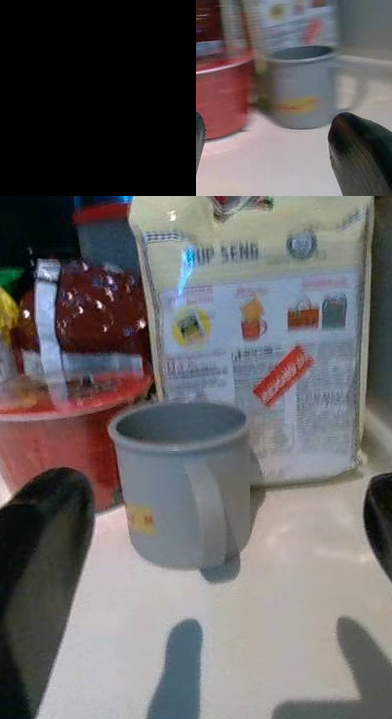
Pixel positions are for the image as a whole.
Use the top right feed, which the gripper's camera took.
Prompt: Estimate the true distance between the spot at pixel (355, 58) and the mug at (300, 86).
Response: About 18.7 centimetres

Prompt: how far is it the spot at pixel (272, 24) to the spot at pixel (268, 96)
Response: About 8.9 centimetres

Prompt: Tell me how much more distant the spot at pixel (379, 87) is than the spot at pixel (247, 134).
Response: About 10.6 centimetres

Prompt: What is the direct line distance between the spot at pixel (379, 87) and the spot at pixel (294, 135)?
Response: About 17.1 centimetres

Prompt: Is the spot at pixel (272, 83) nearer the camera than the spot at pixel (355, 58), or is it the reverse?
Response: The spot at pixel (272, 83)

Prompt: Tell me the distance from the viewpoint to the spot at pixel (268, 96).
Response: About 38.0 centimetres

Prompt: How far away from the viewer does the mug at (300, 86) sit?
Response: About 34.5 centimetres

